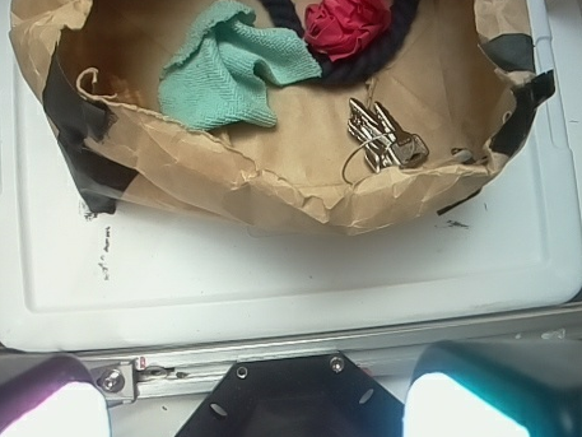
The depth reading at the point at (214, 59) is 10.4 inches.
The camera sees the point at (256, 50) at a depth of 11.1 inches.
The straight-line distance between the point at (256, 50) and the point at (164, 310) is 7.3 inches.
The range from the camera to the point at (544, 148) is 12.0 inches.
